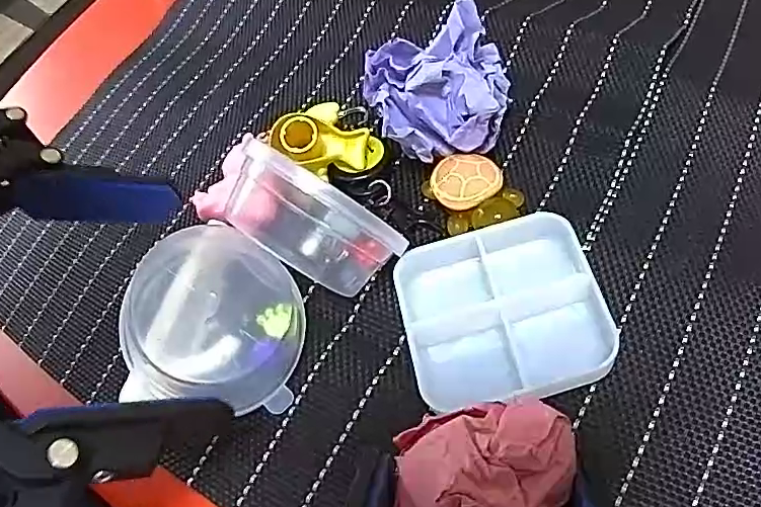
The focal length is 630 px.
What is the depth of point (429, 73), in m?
0.195
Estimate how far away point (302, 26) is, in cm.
28.3
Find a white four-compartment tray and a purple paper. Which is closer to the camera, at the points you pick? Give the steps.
White four-compartment tray: pixel (505, 313), depth ≈ 18.4 cm
Purple paper: pixel (437, 98), depth ≈ 20.4 cm
Comparison: 18.4 < 20.4
Closer: white four-compartment tray
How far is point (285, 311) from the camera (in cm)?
18.0
